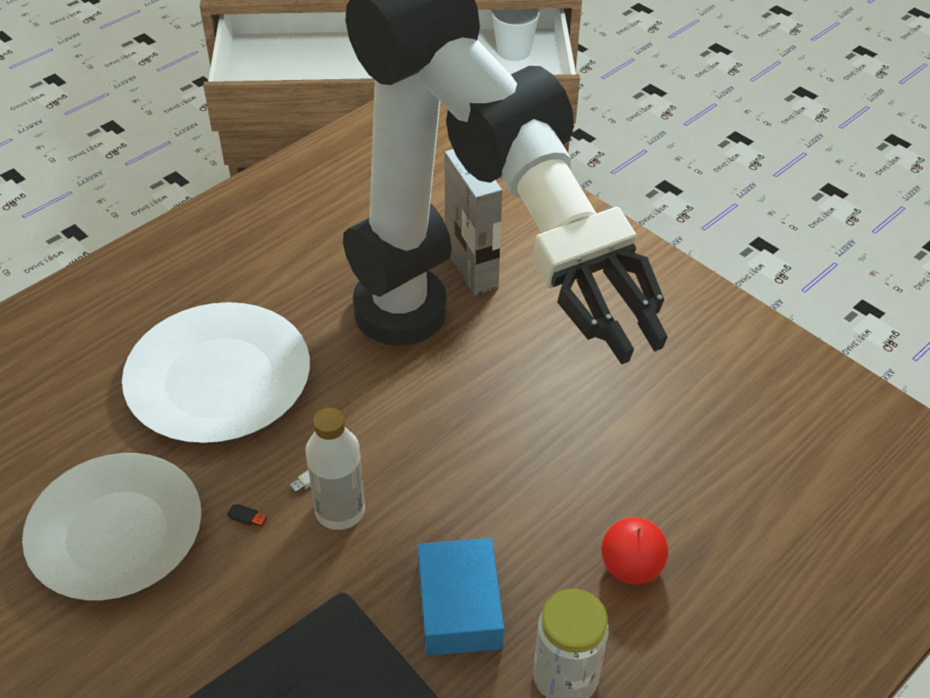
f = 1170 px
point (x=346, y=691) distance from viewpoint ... 1.11 meters
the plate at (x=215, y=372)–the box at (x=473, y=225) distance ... 0.35 meters
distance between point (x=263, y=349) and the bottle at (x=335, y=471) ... 0.29 meters
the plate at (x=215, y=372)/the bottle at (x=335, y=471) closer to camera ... the bottle
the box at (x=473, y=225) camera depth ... 1.40 meters
